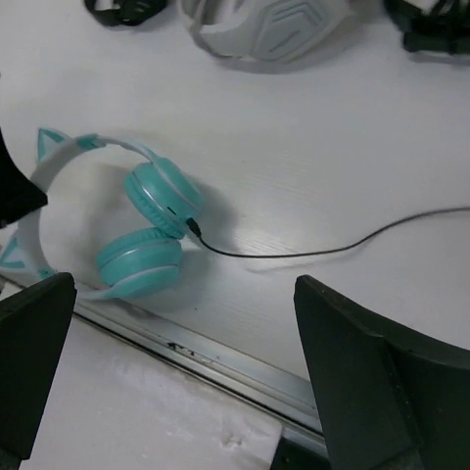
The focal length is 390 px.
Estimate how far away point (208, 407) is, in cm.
38.8
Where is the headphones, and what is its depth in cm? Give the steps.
Location: (261, 29)
Endpoints: (189, 31), (331, 31)
Size in pixels = 331 - 189 = 142 px
True size ≈ 15.2 cm
Depth = focal length × true size / size in pixels = 390 × 15.2 / 142 = 41.7 cm
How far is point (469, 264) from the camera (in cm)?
32.8
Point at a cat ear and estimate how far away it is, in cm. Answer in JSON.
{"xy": [48, 137], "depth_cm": 43.7}
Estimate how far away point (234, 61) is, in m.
0.46
